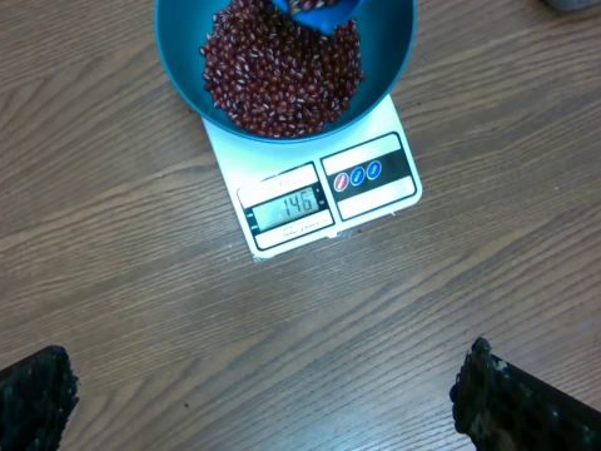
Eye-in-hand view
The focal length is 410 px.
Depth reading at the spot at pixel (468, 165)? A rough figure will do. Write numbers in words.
Three hundred sixty-five millimetres.
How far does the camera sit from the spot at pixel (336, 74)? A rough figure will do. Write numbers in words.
Three hundred eleven millimetres.
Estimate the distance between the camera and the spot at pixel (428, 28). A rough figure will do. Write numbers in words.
Three hundred sixty-nine millimetres.
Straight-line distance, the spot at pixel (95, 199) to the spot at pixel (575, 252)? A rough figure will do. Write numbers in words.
Four hundred twenty-two millimetres.
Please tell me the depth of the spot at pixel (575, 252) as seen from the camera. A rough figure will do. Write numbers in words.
Three hundred sixty-seven millimetres.
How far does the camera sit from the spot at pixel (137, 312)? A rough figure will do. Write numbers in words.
Three hundred forty-six millimetres.
